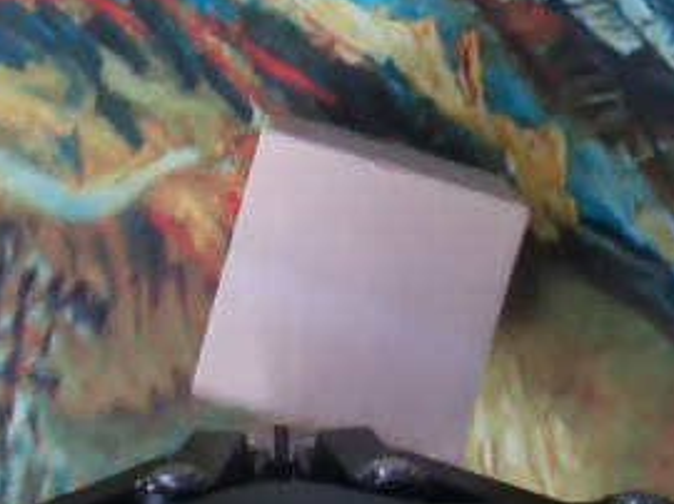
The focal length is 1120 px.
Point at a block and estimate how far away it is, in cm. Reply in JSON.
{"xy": [380, 230], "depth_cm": 23.8}
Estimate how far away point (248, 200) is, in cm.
24.1
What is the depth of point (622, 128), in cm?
28.8
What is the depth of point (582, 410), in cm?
29.3
